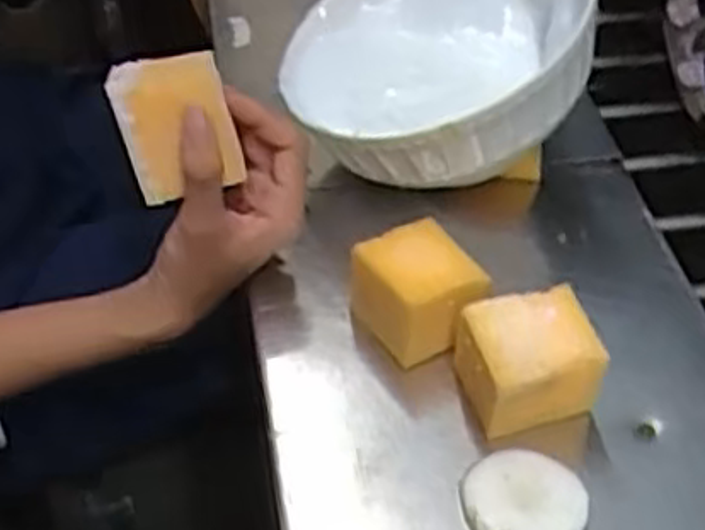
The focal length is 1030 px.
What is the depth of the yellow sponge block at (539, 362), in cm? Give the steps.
Opposite edges: (458, 383), (601, 340)
Physical size ≈ 7.0 cm
Size in pixels = √((601 − 458)² + (383 − 340)²) = 149 px
Depth = focal length × physical size ÷ size in pixels = 1030 × 7.0 ÷ 149 = 48.4 cm
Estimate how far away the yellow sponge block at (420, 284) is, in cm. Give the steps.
Opposite edges: (354, 246), (452, 347)
Physical size ≈ 7.1 cm
Size in pixels = √((452 − 354)² + (347 − 246)²) = 141 px
Depth = focal length × physical size ÷ size in pixels = 1030 × 7.1 ÷ 141 = 51.9 cm
